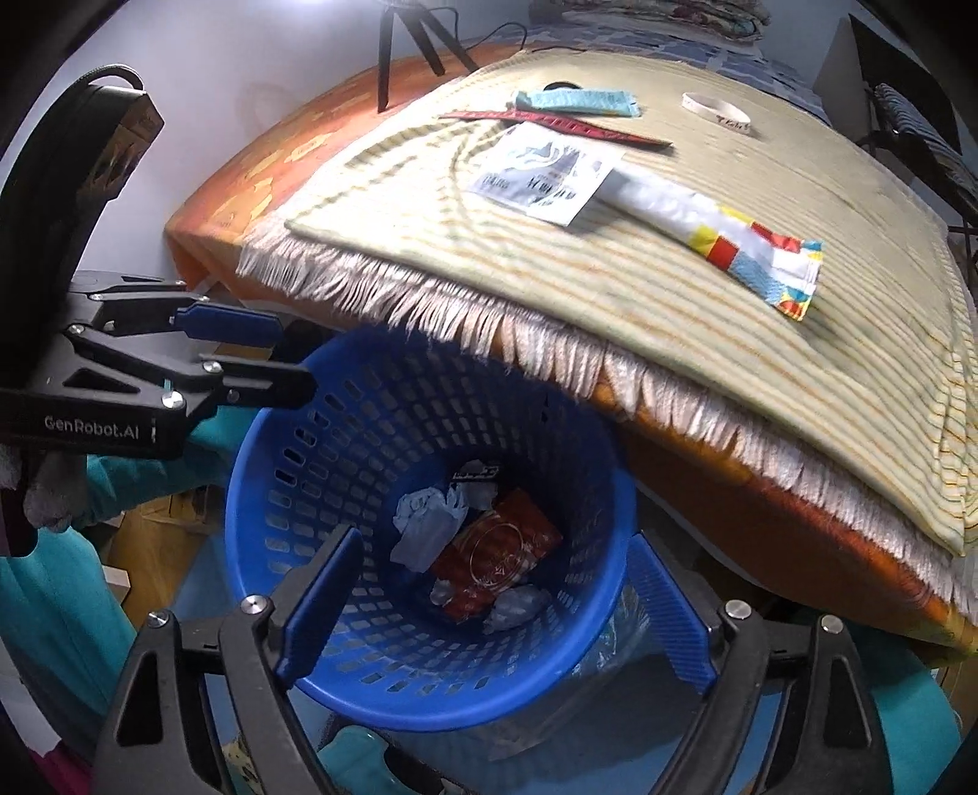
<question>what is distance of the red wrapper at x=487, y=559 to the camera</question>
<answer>38.9 centimeters</answer>
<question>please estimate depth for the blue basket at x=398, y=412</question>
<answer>32.6 centimeters</answer>
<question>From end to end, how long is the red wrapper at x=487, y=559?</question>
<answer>12.6 centimeters</answer>
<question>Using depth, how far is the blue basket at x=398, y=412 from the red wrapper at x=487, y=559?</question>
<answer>18.5 centimeters</answer>
